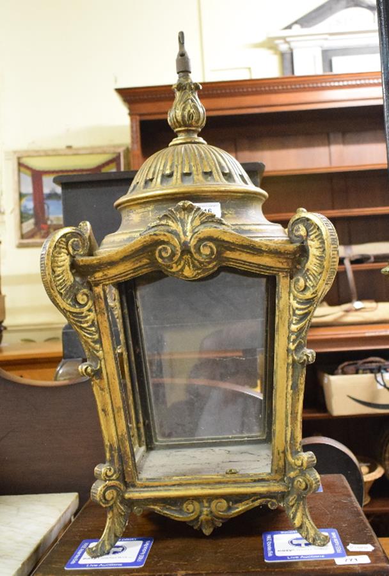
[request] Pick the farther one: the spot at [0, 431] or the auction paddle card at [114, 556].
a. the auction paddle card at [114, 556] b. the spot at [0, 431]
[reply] b
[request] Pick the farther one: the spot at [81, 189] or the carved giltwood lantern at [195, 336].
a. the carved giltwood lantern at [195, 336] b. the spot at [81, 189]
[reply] b
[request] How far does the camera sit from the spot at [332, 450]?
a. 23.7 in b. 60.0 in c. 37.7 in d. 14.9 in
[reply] b
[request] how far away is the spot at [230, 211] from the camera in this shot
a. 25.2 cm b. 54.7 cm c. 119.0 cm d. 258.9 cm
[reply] c
